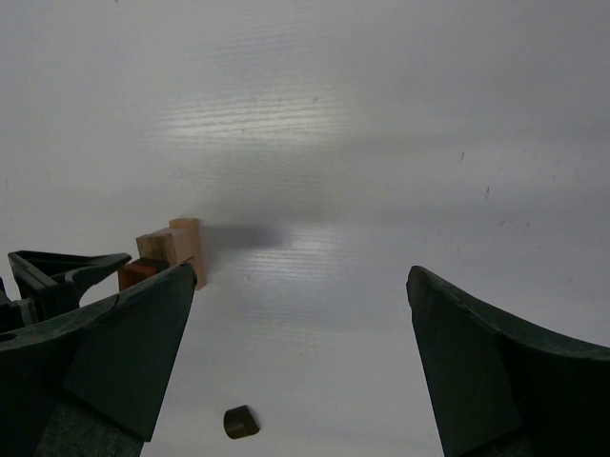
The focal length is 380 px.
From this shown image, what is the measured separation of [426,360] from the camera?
124 millimetres

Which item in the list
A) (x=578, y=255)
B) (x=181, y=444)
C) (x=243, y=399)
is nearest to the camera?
(x=578, y=255)

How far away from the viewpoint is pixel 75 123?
39.4 centimetres

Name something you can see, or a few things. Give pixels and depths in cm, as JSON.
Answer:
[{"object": "tower", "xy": [172, 246], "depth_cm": 34.1}, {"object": "loose dark block", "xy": [241, 421], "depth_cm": 42.2}]

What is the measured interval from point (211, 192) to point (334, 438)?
29.8 centimetres

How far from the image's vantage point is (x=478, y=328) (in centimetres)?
8.5

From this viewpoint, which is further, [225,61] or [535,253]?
[225,61]

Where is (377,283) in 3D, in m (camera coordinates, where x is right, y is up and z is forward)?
(0.062, -0.054, 0.356)

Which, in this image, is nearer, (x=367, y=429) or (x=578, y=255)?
(x=578, y=255)

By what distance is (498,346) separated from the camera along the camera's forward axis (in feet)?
0.249

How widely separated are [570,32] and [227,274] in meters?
0.361

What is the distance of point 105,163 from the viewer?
0.397 metres

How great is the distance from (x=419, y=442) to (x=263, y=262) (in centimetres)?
24.8

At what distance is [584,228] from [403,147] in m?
0.161

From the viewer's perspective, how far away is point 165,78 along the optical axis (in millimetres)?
358

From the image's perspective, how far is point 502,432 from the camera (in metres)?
0.075

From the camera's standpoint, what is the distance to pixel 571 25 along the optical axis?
0.272m

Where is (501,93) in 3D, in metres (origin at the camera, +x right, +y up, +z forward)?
(0.149, 0.105, 0.293)
